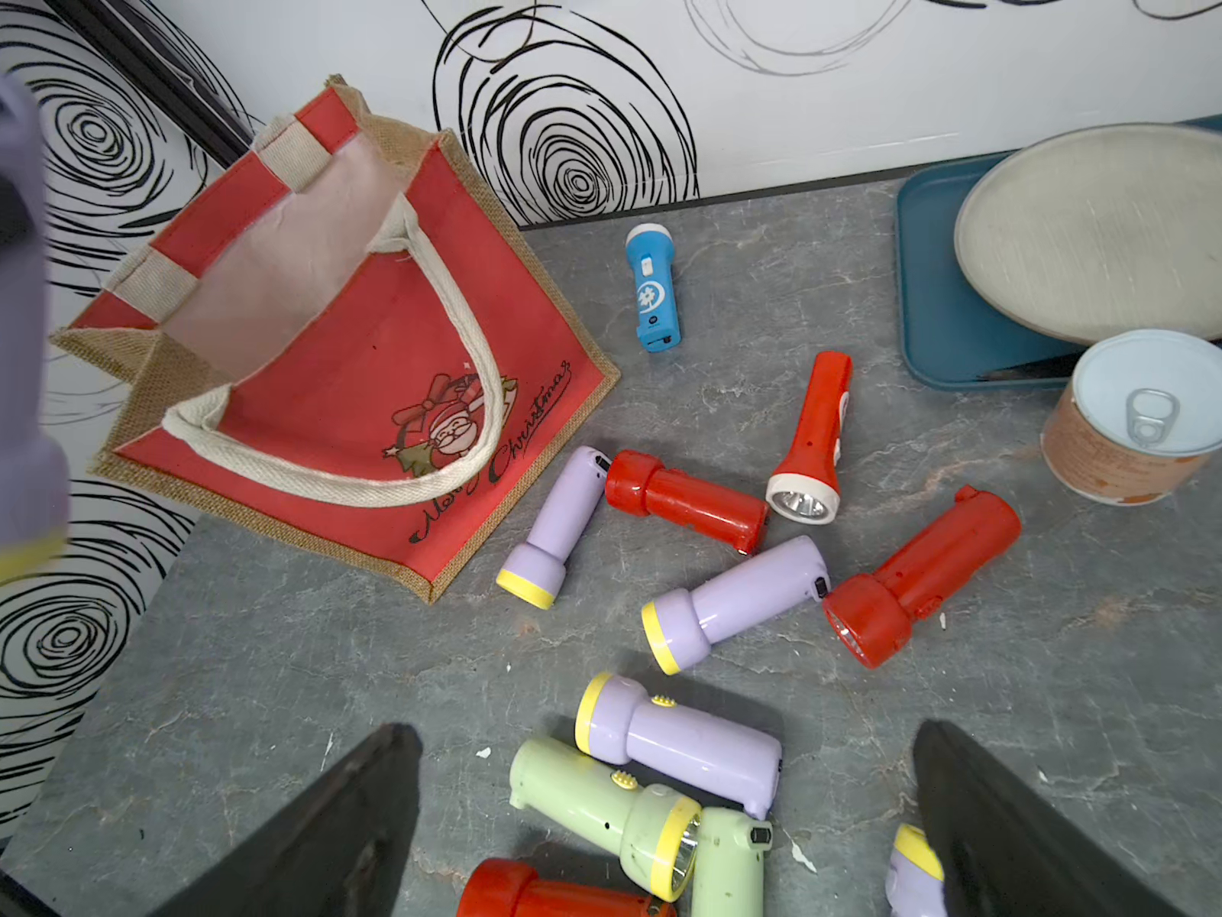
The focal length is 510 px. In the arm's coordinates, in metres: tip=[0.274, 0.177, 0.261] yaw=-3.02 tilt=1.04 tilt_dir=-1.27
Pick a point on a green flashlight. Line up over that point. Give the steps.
Green flashlight: at (589, 797)
Where the gripper would land: (798, 781)
Error right in the picture ≈ -0.118 m
Error up in the picture ≈ -0.009 m
Picture right, in the arm's axes = (cos(yaw), sin(yaw)) = (cos(-3.02), sin(-3.02)) = (-0.993, -0.121)
Picture up, in the arm's axes = (-sin(yaw), cos(yaw)) = (0.121, -0.993)
Move = error right × picture right + error up × picture up = -0.118 × (-0.993, -0.121) + (-0.009) × (0.121, -0.993) = (0.116, 0.023) m
Goal = tip + move = (0.274, 0.177) + (0.116, 0.023) = (0.390, 0.200) m
Length of the move = √(0.116² + 0.023²) = 0.118 m
Lined up before moving (within 0.02 m)? 0.118 ≥ 0.02, so no
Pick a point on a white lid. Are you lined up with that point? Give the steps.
White lid: at (1175, 364)
Where the gripper would land: (798, 781)
Error right in the picture ≈ 0.230 m
Error up in the picture ≈ 0.180 m
Picture right, in the arm's axes = (cos(yaw), sin(yaw)) = (cos(-3.02), sin(-3.02)) = (-0.993, -0.121)
Picture up, in the arm's axes = (-sin(yaw), cos(yaw)) = (0.121, -0.993)
Move = error right × picture right + error up × picture up = 0.230 × (-0.993, -0.121) + 0.180 × (0.121, -0.993) = (-0.207, -0.207) m
Goal = tip + move = (0.274, 0.177) + (-0.207, -0.207) = (0.067, -0.030) m
Length of the move = √((-0.207)² + (-0.207)²) = 0.293 m
Lined up (within 0.02 m)? 0.293 ≥ 0.02, so no
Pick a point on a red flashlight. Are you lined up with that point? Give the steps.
Red flashlight: at (875, 606)
Where the gripper would land: (798, 781)
Error right in the picture ≈ 0.057 m
Error up in the picture ≈ 0.080 m
Picture right, in the arm's axes = (cos(yaw), sin(yaw)) = (cos(-3.02), sin(-3.02)) = (-0.993, -0.121)
Picture up, in the arm's axes = (-sin(yaw), cos(yaw)) = (0.121, -0.993)
Move = error right × picture right + error up × picture up = 0.057 × (-0.993, -0.121) + 0.080 × (0.121, -0.993) = (-0.047, -0.086) m
Goal = tip + move = (0.274, 0.177) + (-0.047, -0.086) = (0.227, 0.091) m
Length of the move = √((-0.047)² + (-0.086)²) = 0.098 m
Lined up (within 0.02 m)? 0.098 ≥ 0.02, so no
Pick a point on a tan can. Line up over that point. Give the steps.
Tan can: at (1155, 406)
Where the gripper would land: (798, 781)
Error right in the picture ≈ 0.213 m
Error up in the picture ≈ 0.159 m
Picture right, in the arm's axes = (cos(yaw), sin(yaw)) = (cos(-3.02), sin(-3.02)) = (-0.993, -0.121)
Picture up, in the arm's axes = (-sin(yaw), cos(yaw)) = (0.121, -0.993)
Move = error right × picture right + error up × picture up = 0.213 × (-0.993, -0.121) + 0.159 × (0.121, -0.993) = (-0.192, -0.184) m
Goal = tip + move = (0.274, 0.177) + (-0.192, -0.184) = (0.082, -0.007) m
Length of the move = √((-0.192)² + (-0.184)²) = 0.266 m
Lined up before moving (within 0.02 m)? 0.266 ≥ 0.02, so no
